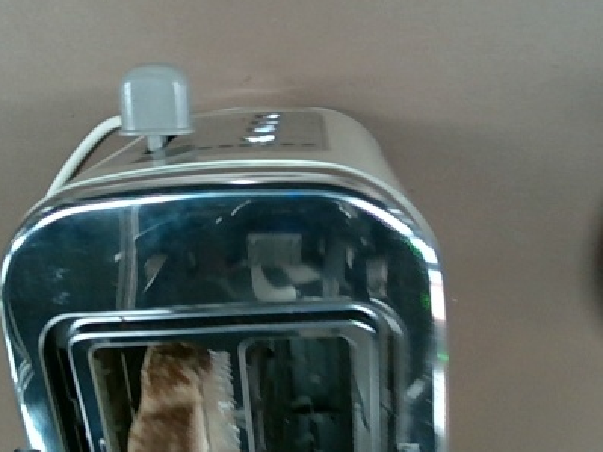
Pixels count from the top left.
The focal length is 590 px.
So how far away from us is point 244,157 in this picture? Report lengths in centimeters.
Around 19.2 centimeters.
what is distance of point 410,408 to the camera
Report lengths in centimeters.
Around 20.1 centimeters.
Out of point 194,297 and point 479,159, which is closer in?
Point 194,297.
